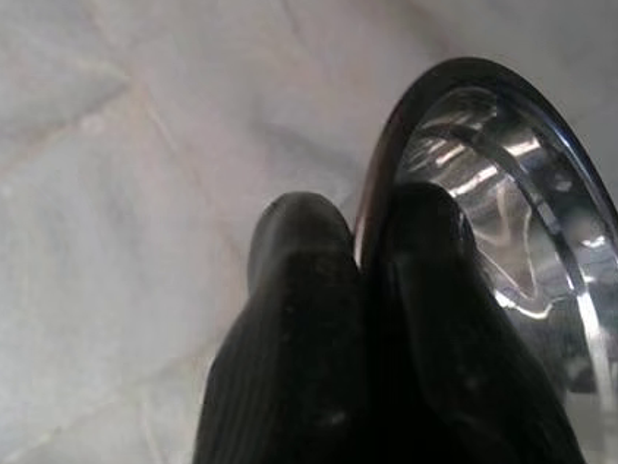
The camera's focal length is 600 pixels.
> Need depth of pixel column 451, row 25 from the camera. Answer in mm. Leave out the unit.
754
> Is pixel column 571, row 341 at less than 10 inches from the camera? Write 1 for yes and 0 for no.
1
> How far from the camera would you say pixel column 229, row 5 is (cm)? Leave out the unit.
66.1
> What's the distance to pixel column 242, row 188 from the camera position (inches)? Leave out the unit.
25.8
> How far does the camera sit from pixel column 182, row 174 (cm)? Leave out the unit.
64.8
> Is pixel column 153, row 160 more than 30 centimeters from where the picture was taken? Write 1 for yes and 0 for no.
1
